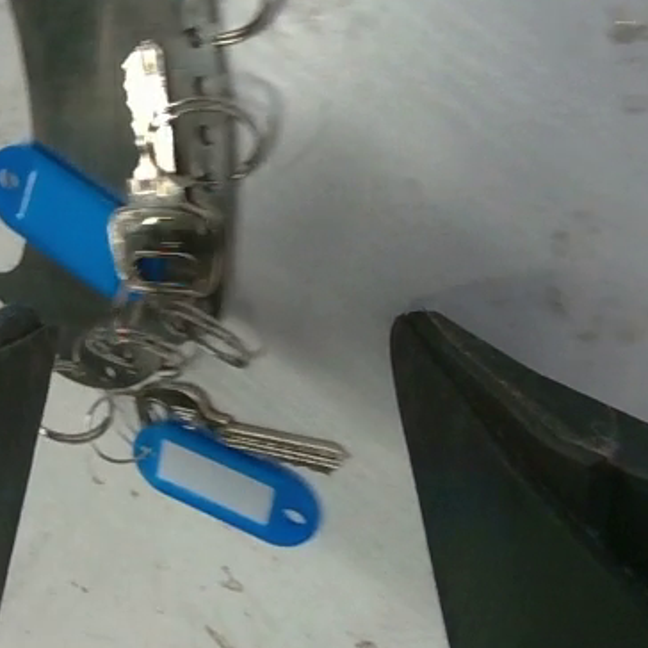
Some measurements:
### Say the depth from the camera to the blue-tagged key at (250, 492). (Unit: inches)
7.3 in

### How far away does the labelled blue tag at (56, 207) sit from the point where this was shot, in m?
0.176 m

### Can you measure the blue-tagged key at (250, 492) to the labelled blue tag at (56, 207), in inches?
3.2 in

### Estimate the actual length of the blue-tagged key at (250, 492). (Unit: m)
0.049 m

